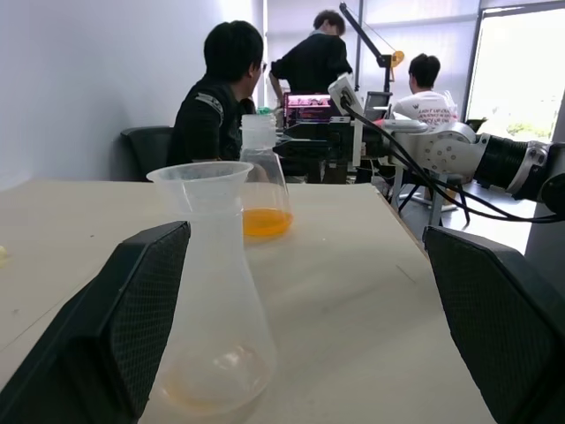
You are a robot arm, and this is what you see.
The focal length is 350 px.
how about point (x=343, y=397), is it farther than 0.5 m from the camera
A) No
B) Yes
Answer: A)
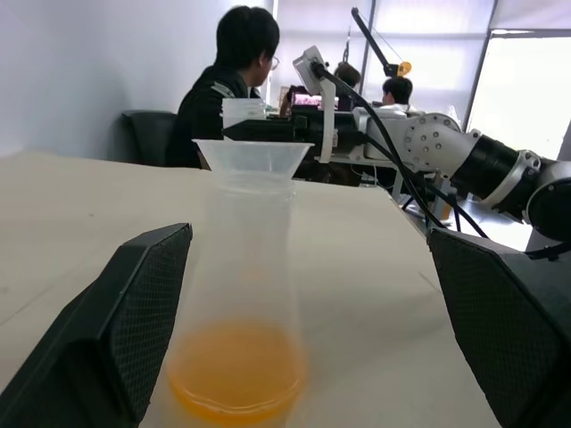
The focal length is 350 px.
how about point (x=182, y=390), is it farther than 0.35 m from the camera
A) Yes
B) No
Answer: B)
